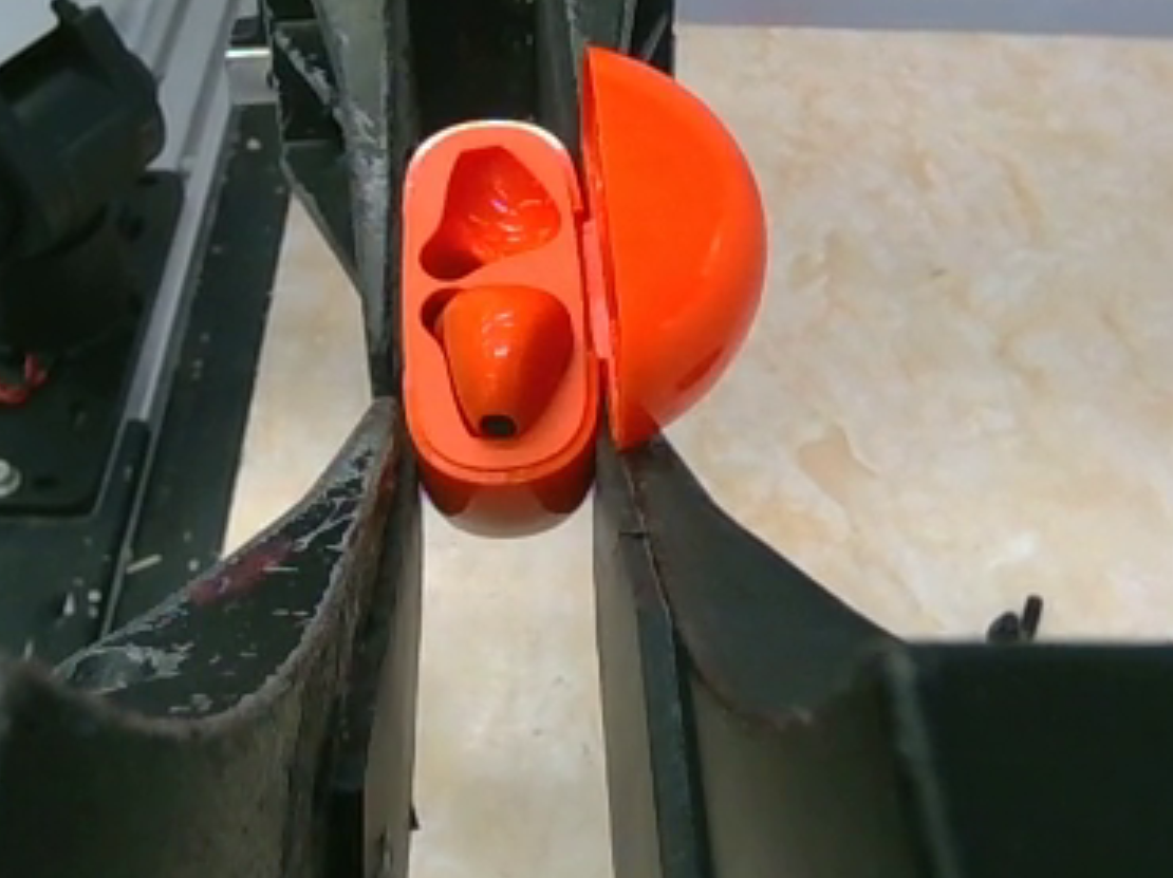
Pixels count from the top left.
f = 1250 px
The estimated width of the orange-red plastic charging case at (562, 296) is 4.2 centimeters.
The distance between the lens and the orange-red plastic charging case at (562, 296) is 13.3 centimeters.
